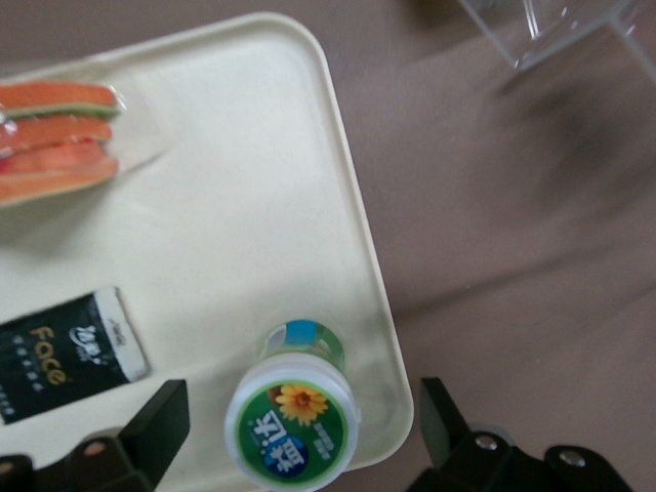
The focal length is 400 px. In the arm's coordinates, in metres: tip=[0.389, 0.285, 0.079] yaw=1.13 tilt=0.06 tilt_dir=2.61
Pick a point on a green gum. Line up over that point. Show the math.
Green gum: at (291, 420)
Going straight down, the gripper lands at: (308, 379)
Offset right in the image ~ -0.007 m
Offset up in the image ~ -0.018 m
Image right, in the arm's axes = (cos(yaw), sin(yaw)) = (cos(1.13), sin(1.13)) = (0.427, 0.904)
Image up, in the arm's axes = (-sin(yaw), cos(yaw)) = (-0.904, 0.427)
Move = offset right * image right + offset up * image up = -0.007 * (0.427, 0.904) + (-0.018) * (-0.904, 0.427) = (0.013, -0.014) m
Target = tip + move = (0.389, 0.285) + (0.013, -0.014) = (0.402, 0.271) m
Length of the move = sqrt(0.013**2 + (-0.014)**2) = 0.019 m
Lined up to begin with (within 0.02 m)? 0.019 < 0.02, so yes
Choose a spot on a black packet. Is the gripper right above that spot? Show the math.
Black packet: at (62, 354)
Going straight down, the gripper lands at: (308, 379)
Offset right in the image ~ -0.134 m
Offset up in the image ~ -0.006 m (measured in the arm's xy plane; from this camera angle, the point appears above the landing spot)
Image right, in the arm's axes = (cos(yaw), sin(yaw)) = (cos(1.13), sin(1.13)) = (0.427, 0.904)
Image up, in the arm's axes = (-sin(yaw), cos(yaw)) = (-0.904, 0.427)
Move = offset right * image right + offset up * image up = -0.134 * (0.427, 0.904) + (-0.006) * (-0.904, 0.427) = (-0.052, -0.124) m
Target = tip + move = (0.389, 0.285) + (-0.052, -0.124) = (0.337, 0.161) m
Length of the move = sqrt((-0.052)**2 + (-0.124)**2) = 0.134 m
Lined up (within 0.02 m)? 0.134 >= 0.02, so no
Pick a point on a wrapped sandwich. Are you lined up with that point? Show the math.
Wrapped sandwich: at (57, 139)
Going straight down, the gripper lands at: (308, 379)
Offset right in the image ~ -0.122 m
Offset up in the image ~ 0.104 m
Image right, in the arm's axes = (cos(yaw), sin(yaw)) = (cos(1.13), sin(1.13)) = (0.427, 0.904)
Image up, in the arm's axes = (-sin(yaw), cos(yaw)) = (-0.904, 0.427)
Move = offset right * image right + offset up * image up = -0.122 * (0.427, 0.904) + 0.104 * (-0.904, 0.427) = (-0.146, -0.066) m
Target = tip + move = (0.389, 0.285) + (-0.146, -0.066) = (0.243, 0.219) m
Length of the move = sqrt((-0.146)**2 + (-0.066)**2) = 0.160 m
Lined up (within 0.02 m)? 0.160 >= 0.02, so no
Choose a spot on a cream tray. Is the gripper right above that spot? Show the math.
Cream tray: at (236, 205)
Going straight down, the gripper lands at: (308, 379)
Offset right in the image ~ -0.045 m
Offset up in the image ~ 0.073 m
Image right, in the arm's axes = (cos(yaw), sin(yaw)) = (cos(1.13), sin(1.13)) = (0.427, 0.904)
Image up, in the arm's axes = (-sin(yaw), cos(yaw)) = (-0.904, 0.427)
Move = offset right * image right + offset up * image up = -0.045 * (0.427, 0.904) + 0.073 * (-0.904, 0.427) = (-0.085, -0.010) m
Target = tip + move = (0.389, 0.285) + (-0.085, -0.010) = (0.304, 0.275) m
Length of the move = sqrt((-0.085)**2 + (-0.010)**2) = 0.086 m
Lined up (within 0.02 m)? 0.086 >= 0.02, so no
